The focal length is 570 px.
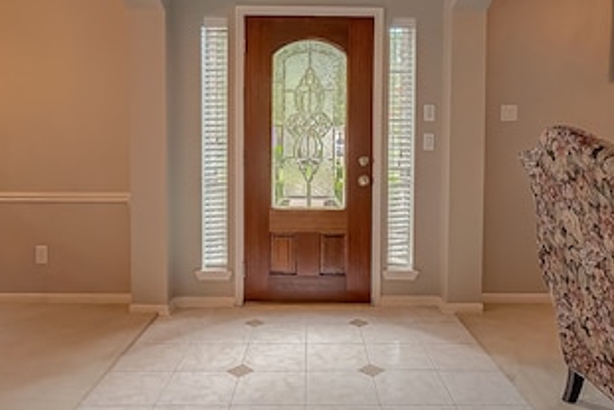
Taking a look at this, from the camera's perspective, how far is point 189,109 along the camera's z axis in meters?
3.95

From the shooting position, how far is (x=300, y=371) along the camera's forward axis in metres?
3.08

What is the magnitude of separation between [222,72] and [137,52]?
580 millimetres

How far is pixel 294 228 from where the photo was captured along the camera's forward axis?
409 centimetres

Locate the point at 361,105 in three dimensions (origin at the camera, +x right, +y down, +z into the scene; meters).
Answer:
(0.39, -0.71, 3.95)

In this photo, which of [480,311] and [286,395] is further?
[480,311]

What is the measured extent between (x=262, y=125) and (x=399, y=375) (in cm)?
190

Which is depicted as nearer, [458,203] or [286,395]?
[286,395]

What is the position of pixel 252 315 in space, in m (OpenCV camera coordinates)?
(-0.37, 0.74, 3.92)

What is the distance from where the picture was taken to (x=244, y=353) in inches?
130

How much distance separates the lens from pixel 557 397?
2.80 meters

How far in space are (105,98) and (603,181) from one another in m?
3.38

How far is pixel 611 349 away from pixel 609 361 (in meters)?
0.07

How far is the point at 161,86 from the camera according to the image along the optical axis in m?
3.77

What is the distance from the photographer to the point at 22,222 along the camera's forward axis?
4202mm

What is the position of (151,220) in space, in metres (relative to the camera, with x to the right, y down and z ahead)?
(-1.06, 0.10, 3.91)

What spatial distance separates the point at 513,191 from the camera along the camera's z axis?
4.13 meters

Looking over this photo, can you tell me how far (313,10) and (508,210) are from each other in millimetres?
2008

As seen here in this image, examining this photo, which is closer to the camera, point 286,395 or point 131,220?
point 286,395

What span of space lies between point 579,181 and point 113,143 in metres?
3.23

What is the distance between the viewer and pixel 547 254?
252 centimetres
